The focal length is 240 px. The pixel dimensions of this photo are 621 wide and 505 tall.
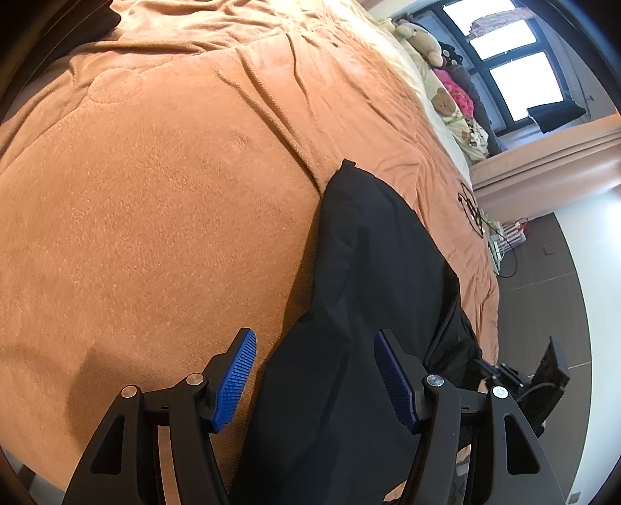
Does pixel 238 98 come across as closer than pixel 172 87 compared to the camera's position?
No

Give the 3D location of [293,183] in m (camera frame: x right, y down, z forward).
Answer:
(-0.014, -0.067, 0.182)

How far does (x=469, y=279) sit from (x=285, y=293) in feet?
1.838

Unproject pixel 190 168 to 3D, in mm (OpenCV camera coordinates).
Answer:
(-75, -62, 126)

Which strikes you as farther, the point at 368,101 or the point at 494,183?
the point at 494,183

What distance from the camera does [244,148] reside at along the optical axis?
0.517ft

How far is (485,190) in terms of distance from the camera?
4.373 ft

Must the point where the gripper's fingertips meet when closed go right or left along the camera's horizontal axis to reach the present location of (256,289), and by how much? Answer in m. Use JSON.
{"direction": "left", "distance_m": 0.032}

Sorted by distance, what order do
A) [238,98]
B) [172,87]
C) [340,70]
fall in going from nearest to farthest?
[172,87] → [238,98] → [340,70]

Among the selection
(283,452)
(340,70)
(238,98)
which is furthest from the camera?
(340,70)

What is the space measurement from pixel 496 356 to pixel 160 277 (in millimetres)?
1093

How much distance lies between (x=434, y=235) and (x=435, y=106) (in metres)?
1.296

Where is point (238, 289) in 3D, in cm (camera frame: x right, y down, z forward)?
(-4.2, 1.2, 13.2)

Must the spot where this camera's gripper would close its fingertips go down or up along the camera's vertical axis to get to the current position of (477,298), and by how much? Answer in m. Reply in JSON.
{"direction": "down", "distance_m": 0.052}

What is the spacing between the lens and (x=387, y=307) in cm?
17.2

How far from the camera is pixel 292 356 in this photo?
12.2cm

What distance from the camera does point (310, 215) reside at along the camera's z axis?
185 mm

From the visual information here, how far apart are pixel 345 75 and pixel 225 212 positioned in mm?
355

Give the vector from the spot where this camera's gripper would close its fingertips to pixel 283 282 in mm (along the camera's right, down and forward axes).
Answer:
(-18, -25, 24)

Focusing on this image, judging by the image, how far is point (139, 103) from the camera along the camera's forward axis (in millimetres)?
102

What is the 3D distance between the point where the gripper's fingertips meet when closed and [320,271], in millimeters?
35

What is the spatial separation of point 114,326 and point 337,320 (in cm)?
11.7

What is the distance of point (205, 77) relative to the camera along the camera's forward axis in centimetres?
14.4

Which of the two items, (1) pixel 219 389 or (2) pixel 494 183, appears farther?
(2) pixel 494 183

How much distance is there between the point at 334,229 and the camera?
158 mm

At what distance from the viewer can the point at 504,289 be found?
1.421 meters

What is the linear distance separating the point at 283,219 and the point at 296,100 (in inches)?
6.26
